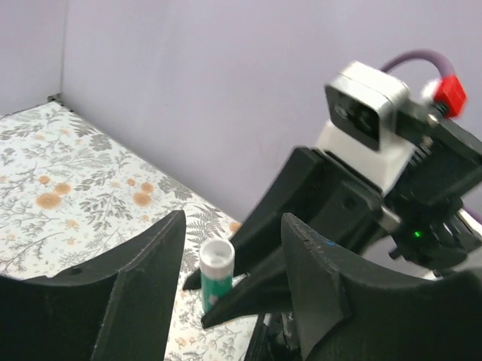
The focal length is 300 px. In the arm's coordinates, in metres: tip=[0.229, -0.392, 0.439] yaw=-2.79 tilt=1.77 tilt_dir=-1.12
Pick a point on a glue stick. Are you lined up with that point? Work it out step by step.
Glue stick: pixel (216, 252)
Where the gripper would land if it went straight down: (213, 246)
Offset right in the picture ≈ 0.002 m
Offset up in the picture ≈ -0.002 m
Picture right, in the arm's axes = (cos(yaw), sin(yaw)) = (cos(-2.79), sin(-2.79)) = (-0.939, -0.344)
Picture up, in the arm's axes = (-sin(yaw), cos(yaw)) = (0.344, -0.939)
Move = offset right * picture right + offset up * picture up = 0.002 * (-0.939, -0.344) + (-0.002) * (0.344, -0.939) = (-0.003, 0.001) m
New position = tip + move = (0.229, -0.392) + (-0.003, 0.001) = (0.226, -0.391) m
Length of the move = sqrt((-0.003)^2 + 0.001^2) = 0.003 m
Lined up (within 0.02 m)? 0.003 < 0.02, so yes
